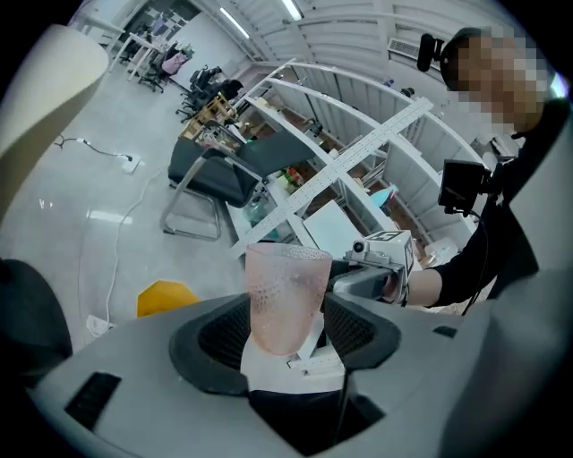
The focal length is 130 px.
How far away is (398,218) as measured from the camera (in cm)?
110.7

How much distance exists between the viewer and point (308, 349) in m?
0.728

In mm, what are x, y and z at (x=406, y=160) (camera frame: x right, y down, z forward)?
(769, -438, 656)

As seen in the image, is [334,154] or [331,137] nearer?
[334,154]

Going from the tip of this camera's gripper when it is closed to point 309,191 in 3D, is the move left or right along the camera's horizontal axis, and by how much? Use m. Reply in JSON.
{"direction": "right", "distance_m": 0.132}

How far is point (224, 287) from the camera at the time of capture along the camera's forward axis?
816 millimetres

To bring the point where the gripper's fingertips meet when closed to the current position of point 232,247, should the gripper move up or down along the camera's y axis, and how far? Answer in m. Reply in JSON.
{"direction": "down", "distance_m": 0.112}

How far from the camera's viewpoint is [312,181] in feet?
2.762

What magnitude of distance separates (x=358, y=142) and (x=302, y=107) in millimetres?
1327

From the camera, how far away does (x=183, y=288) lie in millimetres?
393

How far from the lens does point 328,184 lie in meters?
0.810

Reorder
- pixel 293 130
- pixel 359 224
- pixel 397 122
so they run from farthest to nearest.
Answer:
pixel 359 224, pixel 293 130, pixel 397 122

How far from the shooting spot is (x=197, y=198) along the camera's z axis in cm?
111.0

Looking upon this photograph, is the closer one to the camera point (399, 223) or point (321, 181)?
point (321, 181)

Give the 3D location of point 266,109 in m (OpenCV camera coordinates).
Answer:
(-0.233, -1.302, 1.196)

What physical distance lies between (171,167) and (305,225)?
81.4cm

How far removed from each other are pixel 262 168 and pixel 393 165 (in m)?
0.981

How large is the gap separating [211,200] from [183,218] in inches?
16.20

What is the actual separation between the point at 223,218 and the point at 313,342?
1304 mm

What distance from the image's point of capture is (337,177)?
781 millimetres

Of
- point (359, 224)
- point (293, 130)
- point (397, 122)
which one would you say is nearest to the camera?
point (397, 122)

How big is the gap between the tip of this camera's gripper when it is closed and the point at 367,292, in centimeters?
7.3

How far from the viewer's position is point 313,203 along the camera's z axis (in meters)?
1.503

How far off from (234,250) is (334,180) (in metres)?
0.929

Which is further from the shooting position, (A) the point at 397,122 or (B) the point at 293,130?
(B) the point at 293,130

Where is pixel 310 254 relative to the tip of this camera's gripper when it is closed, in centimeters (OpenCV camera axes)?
(1.2, -3.0, 0.7)

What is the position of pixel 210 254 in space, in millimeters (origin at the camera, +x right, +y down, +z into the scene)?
(-555, 194, 892)
